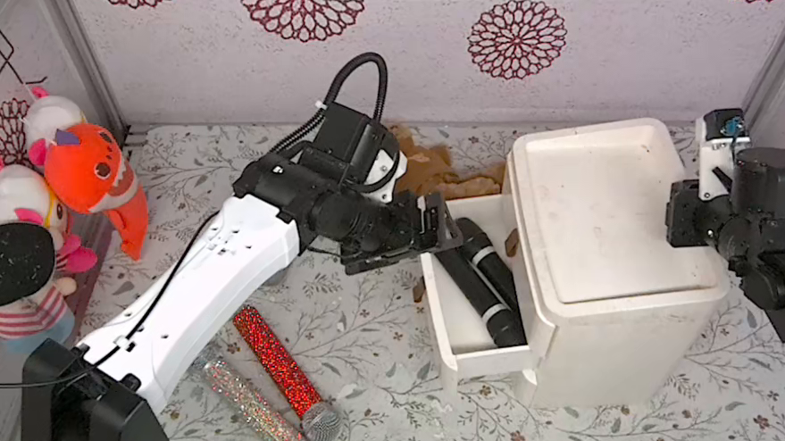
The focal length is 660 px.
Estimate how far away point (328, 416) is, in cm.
85.1
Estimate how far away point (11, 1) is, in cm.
91.6
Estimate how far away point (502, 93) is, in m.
1.243
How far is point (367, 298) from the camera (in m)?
1.012
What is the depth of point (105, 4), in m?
1.073
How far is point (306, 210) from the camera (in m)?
0.561
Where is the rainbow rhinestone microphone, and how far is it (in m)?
(264, 420), 0.856 m
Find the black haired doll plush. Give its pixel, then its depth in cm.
(10, 268), 78.3 cm
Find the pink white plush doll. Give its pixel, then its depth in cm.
(27, 194), 87.0 cm
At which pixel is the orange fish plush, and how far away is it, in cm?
(87, 165), 90.1 cm
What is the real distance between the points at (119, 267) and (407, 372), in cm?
48.4
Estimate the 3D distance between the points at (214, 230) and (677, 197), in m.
0.468
